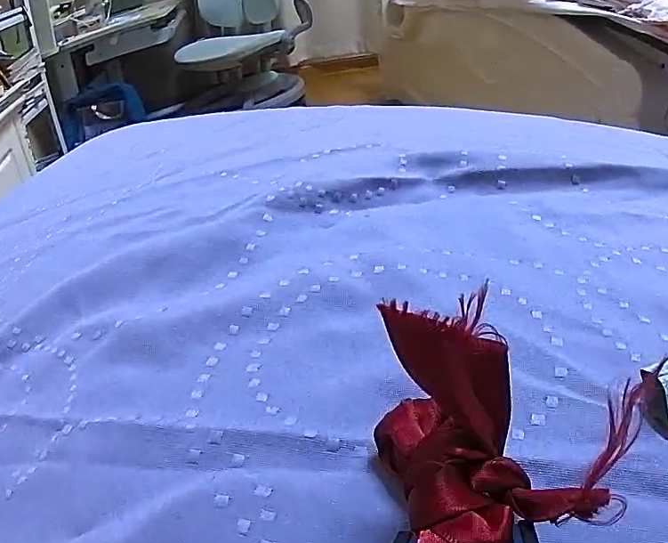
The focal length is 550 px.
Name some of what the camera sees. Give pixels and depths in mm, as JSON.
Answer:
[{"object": "knotted dark red ribbon", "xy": [456, 455], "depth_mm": 114}, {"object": "purple tablecloth", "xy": [100, 366], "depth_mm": 189}]

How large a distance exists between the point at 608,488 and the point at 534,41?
3.883 feet

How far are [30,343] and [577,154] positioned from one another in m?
0.281

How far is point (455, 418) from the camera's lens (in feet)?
0.383

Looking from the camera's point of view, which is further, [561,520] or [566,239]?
[566,239]

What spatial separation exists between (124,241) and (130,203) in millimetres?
52

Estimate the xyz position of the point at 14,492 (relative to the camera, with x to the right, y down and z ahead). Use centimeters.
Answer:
(-11.0, 6.2, 14.8)

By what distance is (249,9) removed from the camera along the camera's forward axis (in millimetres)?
2172

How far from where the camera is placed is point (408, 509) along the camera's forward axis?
0.374ft

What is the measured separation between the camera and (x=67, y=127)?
171.8 cm

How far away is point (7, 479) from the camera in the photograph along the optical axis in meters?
0.153

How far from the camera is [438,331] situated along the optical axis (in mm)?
114

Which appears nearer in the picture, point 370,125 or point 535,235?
point 535,235

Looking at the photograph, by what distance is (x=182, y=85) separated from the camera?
251.5 cm

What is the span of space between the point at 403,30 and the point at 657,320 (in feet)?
6.539

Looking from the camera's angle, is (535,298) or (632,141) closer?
(535,298)

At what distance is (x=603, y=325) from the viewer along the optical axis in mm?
169

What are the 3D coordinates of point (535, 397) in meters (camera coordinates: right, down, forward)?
(0.058, 0.036, 0.148)
